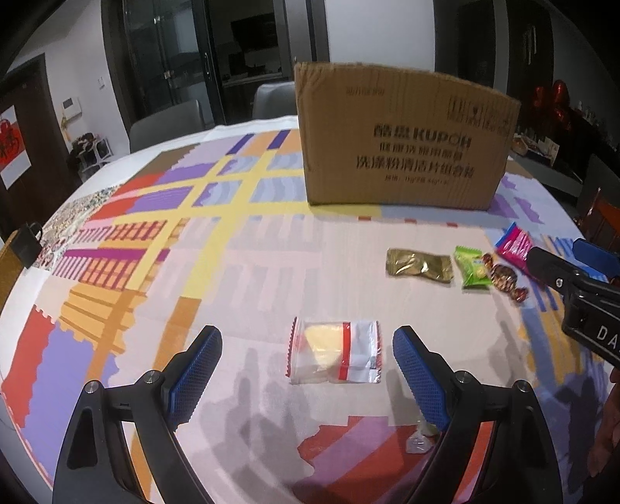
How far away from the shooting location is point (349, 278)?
0.189 m

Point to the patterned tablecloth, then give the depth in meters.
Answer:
[240,271], 0.204 meters

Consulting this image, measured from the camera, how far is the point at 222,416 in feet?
0.403

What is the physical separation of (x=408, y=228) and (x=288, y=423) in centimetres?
20.3

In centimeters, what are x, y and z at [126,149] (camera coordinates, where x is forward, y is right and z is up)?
(137.5, -148.6, 94.4)

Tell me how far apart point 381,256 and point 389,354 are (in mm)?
90

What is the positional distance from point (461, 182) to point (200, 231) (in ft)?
0.978

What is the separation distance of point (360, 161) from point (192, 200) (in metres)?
0.235

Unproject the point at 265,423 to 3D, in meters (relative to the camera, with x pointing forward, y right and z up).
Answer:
(0.120, -0.025, -0.097)

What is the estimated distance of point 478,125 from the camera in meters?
0.156

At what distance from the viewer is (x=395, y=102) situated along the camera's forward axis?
16.0 cm

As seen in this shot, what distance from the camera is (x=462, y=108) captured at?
0.148 meters

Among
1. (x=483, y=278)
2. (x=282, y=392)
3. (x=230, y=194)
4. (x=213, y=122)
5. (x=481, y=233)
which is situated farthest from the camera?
(x=213, y=122)

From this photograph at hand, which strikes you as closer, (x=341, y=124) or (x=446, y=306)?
(x=446, y=306)

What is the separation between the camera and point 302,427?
0.118 m

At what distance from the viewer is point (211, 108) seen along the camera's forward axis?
1261 millimetres

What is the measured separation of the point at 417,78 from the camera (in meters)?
0.138

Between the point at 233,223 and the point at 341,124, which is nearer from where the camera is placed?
the point at 341,124

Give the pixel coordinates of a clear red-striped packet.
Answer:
(334, 352)
